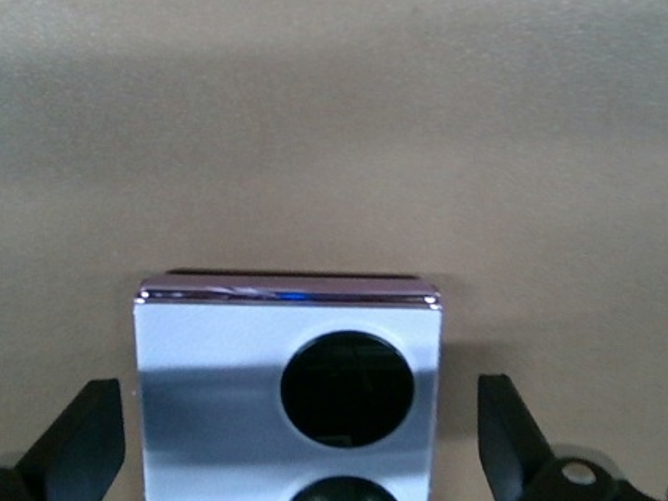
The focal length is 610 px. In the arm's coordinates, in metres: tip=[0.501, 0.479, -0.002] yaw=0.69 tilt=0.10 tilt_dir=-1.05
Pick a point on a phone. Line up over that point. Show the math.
Phone: at (287, 392)
Spot straight below the gripper: (301, 387)
Offset right in the picture ≈ -0.002 m
Offset up in the picture ≈ 0.012 m
Picture right, in the arm's axes = (cos(yaw), sin(yaw)) = (cos(0.69), sin(0.69)) = (0.771, 0.637)
Picture up, in the arm's axes = (-sin(yaw), cos(yaw)) = (-0.637, 0.771)
Move = offset right · picture right + offset up · picture up = -0.002 · (0.771, 0.637) + 0.012 · (-0.637, 0.771) = (-0.009, 0.008) m
Target = tip + move = (0.501, 0.479) + (-0.009, 0.008) = (0.492, 0.487) m
Distance to move = √((-0.009)² + 0.008²) = 0.012 m
Already lined up (within 0.02 m)? 0.012 < 0.02, so yes
